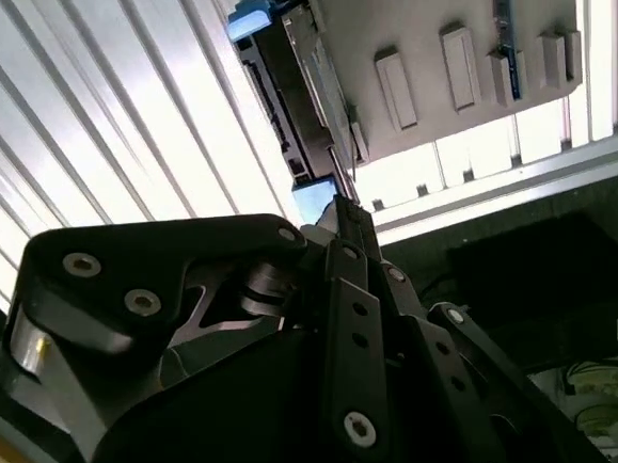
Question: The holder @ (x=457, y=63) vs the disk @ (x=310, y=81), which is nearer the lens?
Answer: It looks like the disk is nearer.

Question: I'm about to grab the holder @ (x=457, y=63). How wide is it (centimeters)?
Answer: Something like 1.8 cm.

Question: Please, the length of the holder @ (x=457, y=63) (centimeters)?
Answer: About 5.4 cm.

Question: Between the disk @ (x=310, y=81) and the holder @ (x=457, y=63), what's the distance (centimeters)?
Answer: Roughly 16.6 cm.

